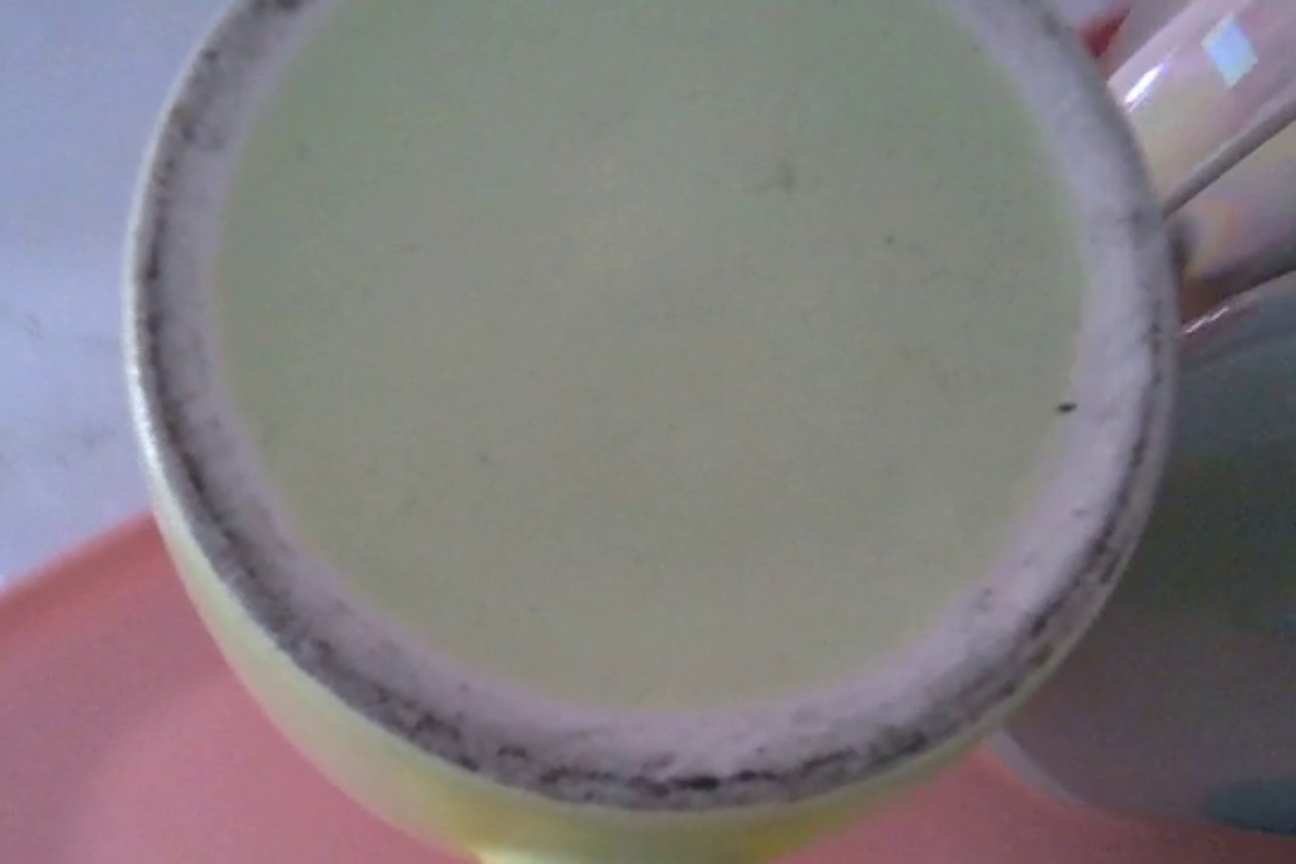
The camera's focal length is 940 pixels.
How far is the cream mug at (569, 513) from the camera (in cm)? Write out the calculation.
Actual size ≈ 5.2 cm
Edge pixels: (157, 513), (1145, 513)
Size in the image = 1145 - 157 = 988 px
Depth = focal length × actual size / size in the image = 940 × 5.2 / 988 = 4.9 cm
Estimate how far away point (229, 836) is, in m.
0.179
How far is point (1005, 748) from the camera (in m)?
0.175
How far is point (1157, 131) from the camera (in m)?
0.115
